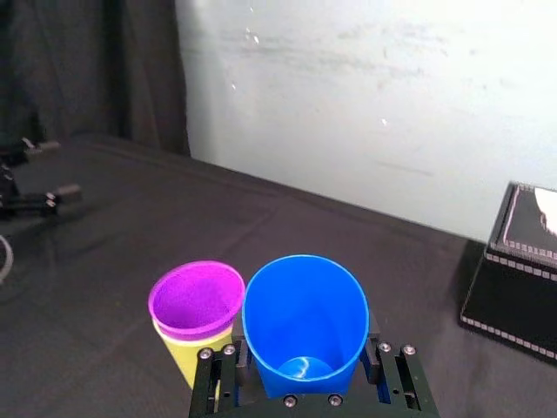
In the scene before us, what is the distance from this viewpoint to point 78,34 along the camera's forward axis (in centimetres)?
71.5

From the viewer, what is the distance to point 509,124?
0.560 m

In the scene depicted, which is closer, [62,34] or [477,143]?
[477,143]

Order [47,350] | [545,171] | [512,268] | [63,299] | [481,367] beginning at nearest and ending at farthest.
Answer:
[512,268] → [481,367] → [47,350] → [63,299] → [545,171]

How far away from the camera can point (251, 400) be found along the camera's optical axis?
0.261 metres

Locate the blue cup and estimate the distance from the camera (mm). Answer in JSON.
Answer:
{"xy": [304, 323], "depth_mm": 193}

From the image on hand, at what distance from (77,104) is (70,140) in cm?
8.7

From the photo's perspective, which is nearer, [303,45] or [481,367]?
[481,367]

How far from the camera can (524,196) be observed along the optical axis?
0.321m

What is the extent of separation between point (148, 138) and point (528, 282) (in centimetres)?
88.4

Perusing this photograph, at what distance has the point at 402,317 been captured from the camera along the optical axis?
0.326 meters

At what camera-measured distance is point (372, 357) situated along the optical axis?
15.3 cm

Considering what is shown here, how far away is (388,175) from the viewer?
2.385ft

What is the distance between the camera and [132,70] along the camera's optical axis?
81.8 cm

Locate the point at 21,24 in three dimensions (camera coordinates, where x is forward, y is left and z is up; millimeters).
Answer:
(666, 509, 371)

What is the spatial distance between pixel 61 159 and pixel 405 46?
26.94 inches

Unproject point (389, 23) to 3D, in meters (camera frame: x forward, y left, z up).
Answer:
(0.597, -0.189, 0.336)

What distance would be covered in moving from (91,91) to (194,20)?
0.305 m
